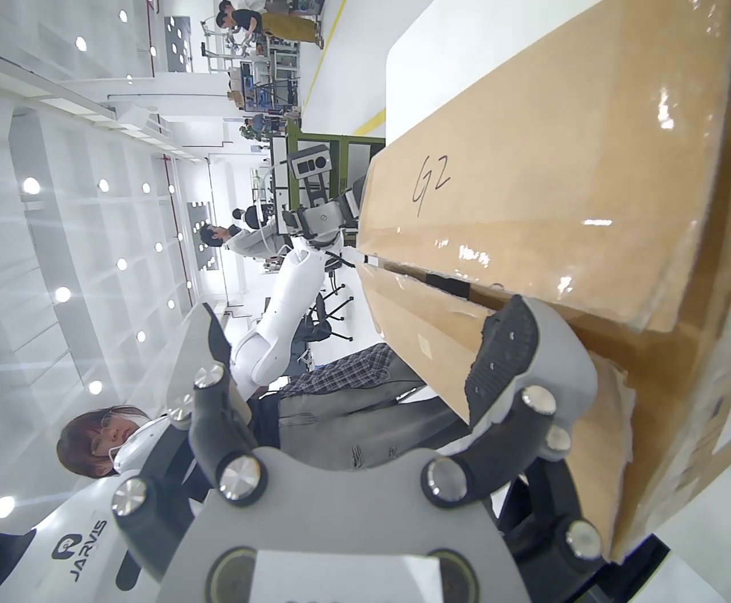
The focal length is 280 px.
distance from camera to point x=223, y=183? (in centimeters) Its depth is about 656.3 centimeters.
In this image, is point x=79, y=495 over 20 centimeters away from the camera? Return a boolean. true
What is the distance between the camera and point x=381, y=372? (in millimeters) The depth is 914 millimeters.
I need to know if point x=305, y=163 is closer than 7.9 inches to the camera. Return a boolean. false
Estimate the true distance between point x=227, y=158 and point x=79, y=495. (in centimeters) The distance is about 746.0 centimeters.
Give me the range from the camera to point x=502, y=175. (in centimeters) About 13.1 centimeters from the camera.
